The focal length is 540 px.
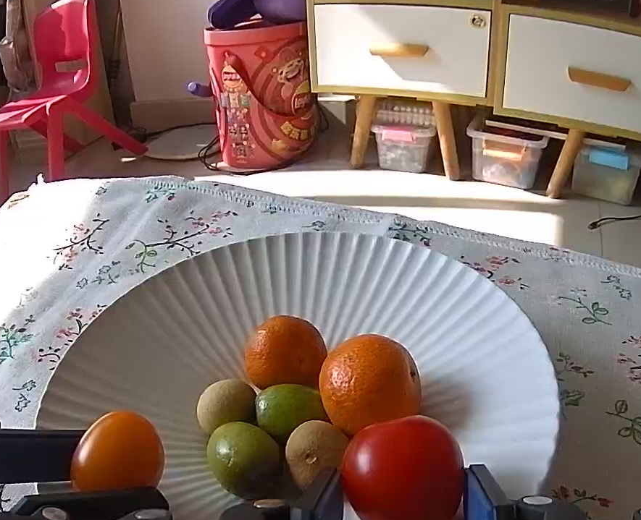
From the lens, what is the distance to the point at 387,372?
19.5 cm

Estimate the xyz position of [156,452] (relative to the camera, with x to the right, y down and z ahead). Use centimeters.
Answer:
(-5.7, 6.2, 16.7)

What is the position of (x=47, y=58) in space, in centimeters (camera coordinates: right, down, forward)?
(-81.4, -62.0, 137.0)

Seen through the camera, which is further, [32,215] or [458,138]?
[458,138]

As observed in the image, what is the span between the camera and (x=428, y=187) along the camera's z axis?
3.831 ft

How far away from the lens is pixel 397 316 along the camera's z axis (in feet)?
0.840

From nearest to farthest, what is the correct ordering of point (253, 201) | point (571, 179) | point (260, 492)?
1. point (260, 492)
2. point (253, 201)
3. point (571, 179)

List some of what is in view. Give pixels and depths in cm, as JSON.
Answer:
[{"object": "red tomato", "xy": [403, 479], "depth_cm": 12.2}, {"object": "white ribbed plate", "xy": [392, 290], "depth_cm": 26.5}, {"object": "orange tomato", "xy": [119, 450], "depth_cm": 15.9}, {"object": "red chair", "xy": [52, 80], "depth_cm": 139.6}]

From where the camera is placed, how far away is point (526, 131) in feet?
3.521

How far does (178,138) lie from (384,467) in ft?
5.085

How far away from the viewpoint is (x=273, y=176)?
1279 mm

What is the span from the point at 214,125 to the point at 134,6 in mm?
512

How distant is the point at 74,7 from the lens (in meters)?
1.247

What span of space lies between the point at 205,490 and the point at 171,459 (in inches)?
0.85

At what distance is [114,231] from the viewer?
1.291 feet

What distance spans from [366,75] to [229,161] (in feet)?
1.380

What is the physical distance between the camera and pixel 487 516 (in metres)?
0.094

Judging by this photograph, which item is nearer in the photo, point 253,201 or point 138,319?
point 138,319
